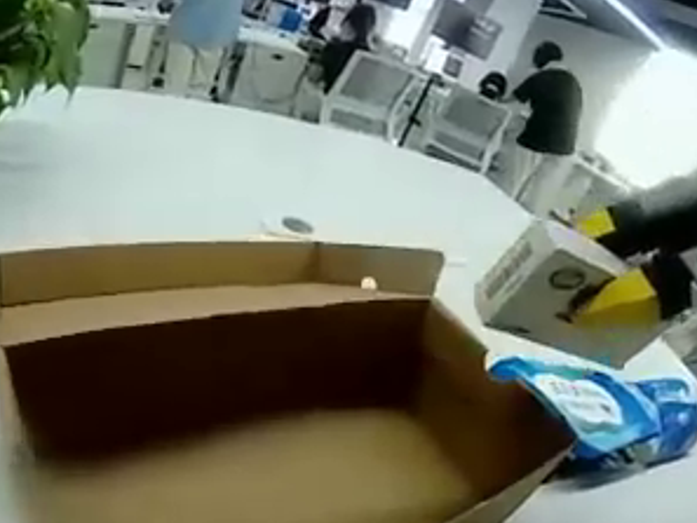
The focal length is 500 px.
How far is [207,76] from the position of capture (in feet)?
8.892

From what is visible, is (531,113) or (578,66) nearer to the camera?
(531,113)

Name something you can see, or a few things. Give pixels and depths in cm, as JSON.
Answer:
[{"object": "carton", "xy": [545, 280], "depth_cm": 22.8}]

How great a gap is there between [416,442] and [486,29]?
146.61 inches

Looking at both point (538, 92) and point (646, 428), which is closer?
point (646, 428)

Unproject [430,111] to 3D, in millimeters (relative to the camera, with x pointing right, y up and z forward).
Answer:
(559, 1083, 3380)

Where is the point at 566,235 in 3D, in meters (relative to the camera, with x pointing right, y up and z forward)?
(0.108, 0.016, 0.231)

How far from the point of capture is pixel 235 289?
0.418 meters

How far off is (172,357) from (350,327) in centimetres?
12.2

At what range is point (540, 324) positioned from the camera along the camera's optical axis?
0.243 metres

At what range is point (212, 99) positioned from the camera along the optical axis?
2895mm

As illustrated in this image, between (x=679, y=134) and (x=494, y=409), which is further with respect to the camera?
(x=679, y=134)

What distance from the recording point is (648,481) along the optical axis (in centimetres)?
40.2

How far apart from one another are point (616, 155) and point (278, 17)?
3858 mm

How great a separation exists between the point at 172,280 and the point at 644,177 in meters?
5.049

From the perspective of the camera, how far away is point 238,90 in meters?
2.922

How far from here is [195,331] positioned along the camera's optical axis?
0.256 metres

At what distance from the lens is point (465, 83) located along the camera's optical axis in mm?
3614
